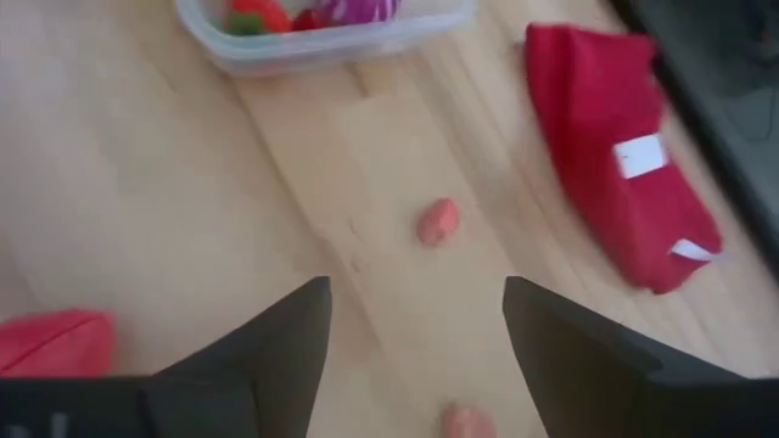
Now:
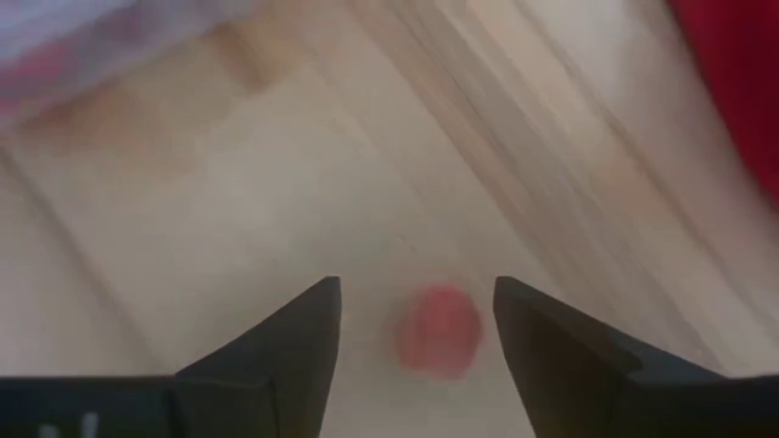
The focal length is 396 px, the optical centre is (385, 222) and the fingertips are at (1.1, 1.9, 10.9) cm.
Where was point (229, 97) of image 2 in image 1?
[352, 96]
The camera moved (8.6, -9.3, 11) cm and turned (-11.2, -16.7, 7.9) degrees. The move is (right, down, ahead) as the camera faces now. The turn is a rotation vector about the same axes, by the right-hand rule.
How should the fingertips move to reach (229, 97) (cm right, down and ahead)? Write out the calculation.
In image 1: (352, 96)
Lens distortion: small
Without the rotation = (352, 96) rotated by (11.2, 16.7, -7.9) degrees = (446, 0)
Shift in x = 446 - 229 = 217 px
Pixels from centre = 446 - 385 = 61 px
Depth = (focal length * move right - pixels from centre * move ahead) / shift = (396 * 8.6 - 61 * 11) / 217 = (3405.6 - 671) / 217 = 2734.6 / 217 = 12.6 cm
Right of the camera = (x - centre x) * depth / focal length = (229 - 385) * 12.6 / 396 = -5.0 cm
Down from the camera = (y - centre y) * depth / focal length = (97 - 222) * 12.6 / 396 = -4.0 cm
Offset = (right, down, depth) - fingertips = (-5.0, -4.0, 12.6) - (1.1, 1.9, 10.9) = (-6.1, -5.9, 1.7) cm
Between the fingers? no
